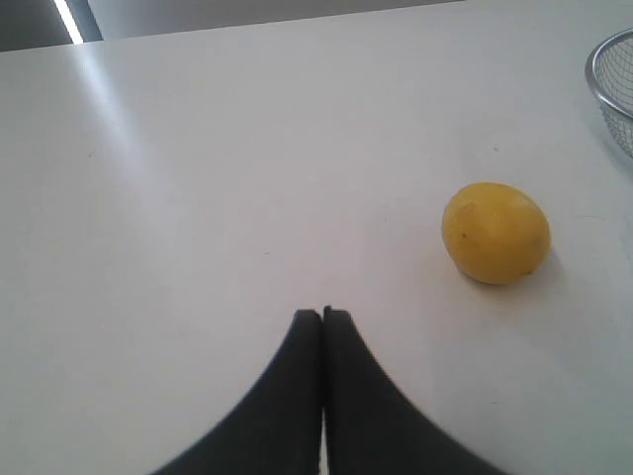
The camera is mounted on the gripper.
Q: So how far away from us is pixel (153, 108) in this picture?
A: Close to 53.4 centimetres.
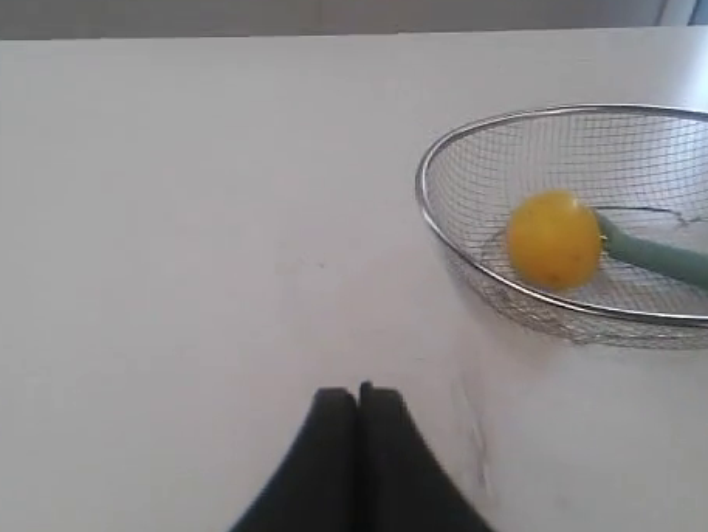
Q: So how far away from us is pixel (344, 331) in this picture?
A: Close to 44.6 centimetres.
